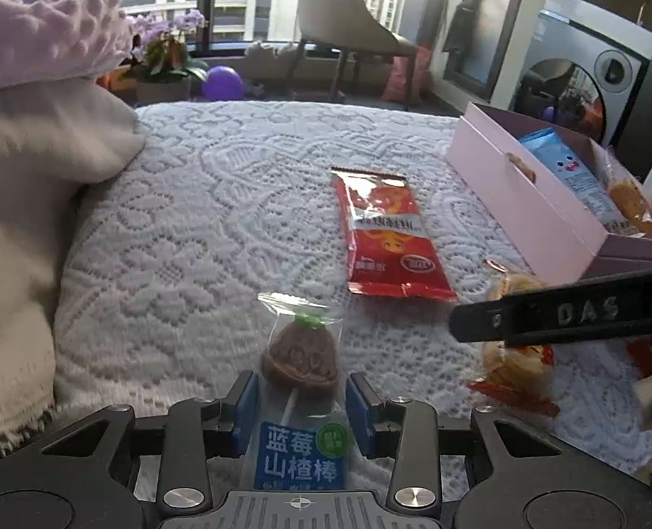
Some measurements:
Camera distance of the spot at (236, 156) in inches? ~12.0 inches
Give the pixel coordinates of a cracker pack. (512, 357)
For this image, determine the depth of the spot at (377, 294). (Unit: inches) ~8.1 inches
